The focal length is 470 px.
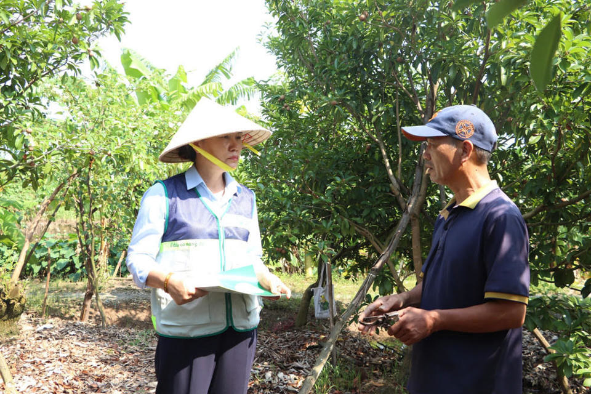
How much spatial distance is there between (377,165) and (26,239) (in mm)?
4012

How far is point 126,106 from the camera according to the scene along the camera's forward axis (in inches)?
220

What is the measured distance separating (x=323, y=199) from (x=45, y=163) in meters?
2.13

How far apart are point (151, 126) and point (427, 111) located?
9.77ft

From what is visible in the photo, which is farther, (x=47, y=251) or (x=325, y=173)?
(x=47, y=251)

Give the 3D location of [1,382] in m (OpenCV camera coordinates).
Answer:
(-2.30, 1.45, 3.68)

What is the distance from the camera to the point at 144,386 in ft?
12.7

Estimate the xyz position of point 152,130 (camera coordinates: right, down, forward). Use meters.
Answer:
(-1.67, -0.77, 5.51)

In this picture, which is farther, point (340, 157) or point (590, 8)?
point (340, 157)

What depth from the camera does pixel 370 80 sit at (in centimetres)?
388

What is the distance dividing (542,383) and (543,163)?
1.85 m

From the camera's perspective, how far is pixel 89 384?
12.7ft

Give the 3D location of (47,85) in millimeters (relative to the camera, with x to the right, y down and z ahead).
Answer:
(-2867, -1283, 5430)

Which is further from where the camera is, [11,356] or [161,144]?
[161,144]

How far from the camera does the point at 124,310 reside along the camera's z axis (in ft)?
20.8

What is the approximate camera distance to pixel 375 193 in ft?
12.9

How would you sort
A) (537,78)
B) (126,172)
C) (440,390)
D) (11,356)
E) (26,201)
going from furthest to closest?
(26,201) > (126,172) > (11,356) > (440,390) > (537,78)

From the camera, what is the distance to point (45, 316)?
19.5ft

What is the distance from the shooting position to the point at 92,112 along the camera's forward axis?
5000 millimetres

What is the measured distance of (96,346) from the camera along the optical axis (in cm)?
487

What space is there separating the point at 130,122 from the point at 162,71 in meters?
5.25

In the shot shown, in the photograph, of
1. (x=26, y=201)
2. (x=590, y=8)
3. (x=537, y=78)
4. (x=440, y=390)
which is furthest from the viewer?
(x=26, y=201)

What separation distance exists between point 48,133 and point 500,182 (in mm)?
3574
